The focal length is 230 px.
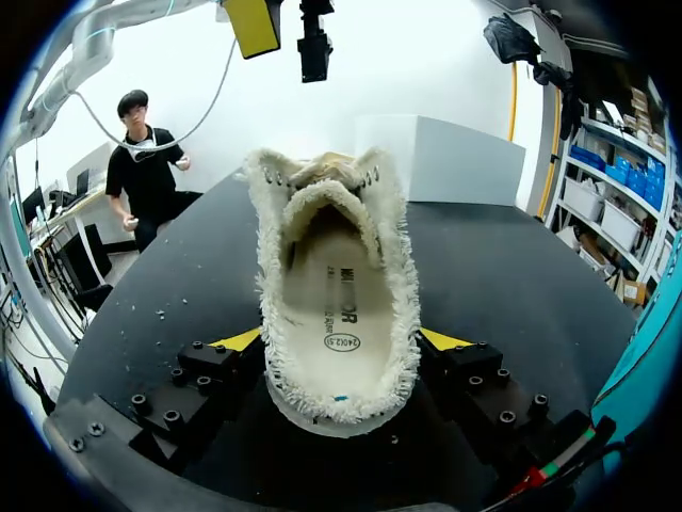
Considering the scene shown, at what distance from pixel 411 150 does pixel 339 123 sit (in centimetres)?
115.1

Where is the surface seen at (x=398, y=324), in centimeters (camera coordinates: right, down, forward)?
(2.3, 2.9, 8.6)

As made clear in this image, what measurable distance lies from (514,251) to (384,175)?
0.756ft

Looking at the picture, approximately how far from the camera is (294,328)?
0.104 meters

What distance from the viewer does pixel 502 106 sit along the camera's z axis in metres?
1.141

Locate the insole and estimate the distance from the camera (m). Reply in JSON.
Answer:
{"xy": [336, 309], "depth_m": 0.120}

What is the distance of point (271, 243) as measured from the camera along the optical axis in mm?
103

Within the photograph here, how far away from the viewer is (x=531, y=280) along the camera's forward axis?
0.581 feet

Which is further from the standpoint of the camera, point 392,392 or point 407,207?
point 407,207

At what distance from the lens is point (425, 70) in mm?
1036

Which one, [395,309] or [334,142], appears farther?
[334,142]

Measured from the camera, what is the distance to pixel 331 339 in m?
0.103

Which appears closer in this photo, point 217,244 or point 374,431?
point 374,431

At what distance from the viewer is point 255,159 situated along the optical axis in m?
0.110

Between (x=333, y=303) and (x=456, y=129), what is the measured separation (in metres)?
0.337

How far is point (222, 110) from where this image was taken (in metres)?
1.086

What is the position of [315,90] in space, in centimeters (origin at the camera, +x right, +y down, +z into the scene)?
(-16.0, -99.7, 111.1)

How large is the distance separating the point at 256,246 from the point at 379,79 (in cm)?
142.6

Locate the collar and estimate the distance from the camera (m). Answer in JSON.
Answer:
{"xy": [268, 236], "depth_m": 0.104}
